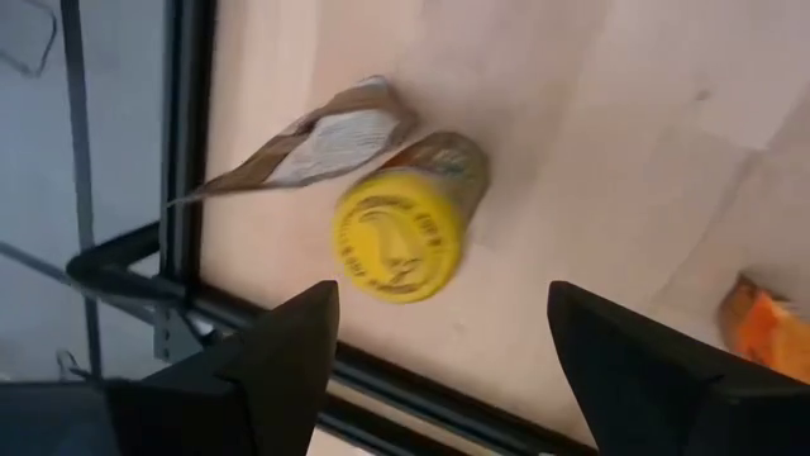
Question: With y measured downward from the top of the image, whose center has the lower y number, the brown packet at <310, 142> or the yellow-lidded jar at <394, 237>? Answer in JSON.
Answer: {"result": "the brown packet"}

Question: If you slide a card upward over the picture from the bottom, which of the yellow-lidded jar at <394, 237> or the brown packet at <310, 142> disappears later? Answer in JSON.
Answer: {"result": "the brown packet"}

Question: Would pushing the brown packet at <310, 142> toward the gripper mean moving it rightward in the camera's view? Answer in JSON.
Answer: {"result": "yes"}

